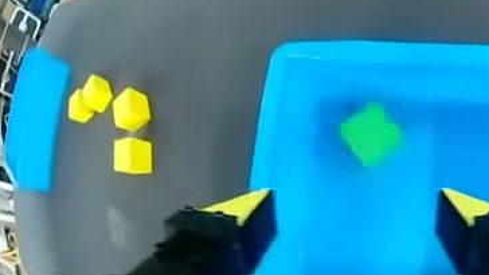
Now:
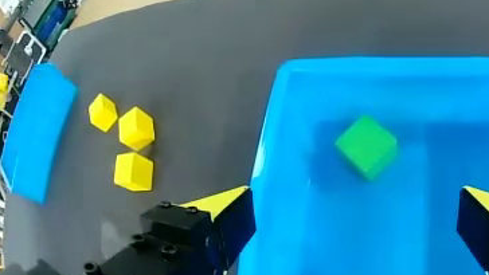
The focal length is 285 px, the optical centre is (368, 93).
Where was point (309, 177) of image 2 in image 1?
[310, 162]
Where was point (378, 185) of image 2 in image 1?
[380, 172]
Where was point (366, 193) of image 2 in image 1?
[368, 179]
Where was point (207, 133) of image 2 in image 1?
[203, 113]
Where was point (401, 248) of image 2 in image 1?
[402, 235]
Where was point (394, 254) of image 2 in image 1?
[395, 240]
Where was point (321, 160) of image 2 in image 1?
[324, 144]
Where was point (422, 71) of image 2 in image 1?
[432, 64]
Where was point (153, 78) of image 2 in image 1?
[145, 53]
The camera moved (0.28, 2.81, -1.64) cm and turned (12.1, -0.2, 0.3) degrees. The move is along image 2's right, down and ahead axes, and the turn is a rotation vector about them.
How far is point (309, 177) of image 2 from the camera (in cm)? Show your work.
Match in image 1: (310, 162)
Lens distortion: small
Without the rotation = (310, 162) rotated by (-12.1, 0.2, -0.3) degrees = (307, 230)
Parallax in y = 230 - 177 = 53 px
Pixels from centre = 230 - 93 = 137 px
Depth = (focal length · move down - pixels from centre · move ahead) / parallax = (285 · 2.81 - 137 · (-1.64)) / 53 = (800.85 - (-224.68)) / 53 = 1025.53 / 53 = 19.3 cm
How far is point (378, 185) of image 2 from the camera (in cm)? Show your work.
Match in image 1: (380, 172)
Lens distortion: small
Without the rotation = (380, 172) rotated by (-12.1, 0.2, -0.3) degrees = (383, 242)
Parallax in y = 242 - 185 = 57 px
Pixels from centre = 242 - 93 = 149 px
Depth = (focal length · move down - pixels from centre · move ahead) / parallax = (285 · 2.81 - 149 · (-1.64)) / 57 = (800.85 - (-244.36)) / 57 = 1045.21 / 57 = 18.3 cm
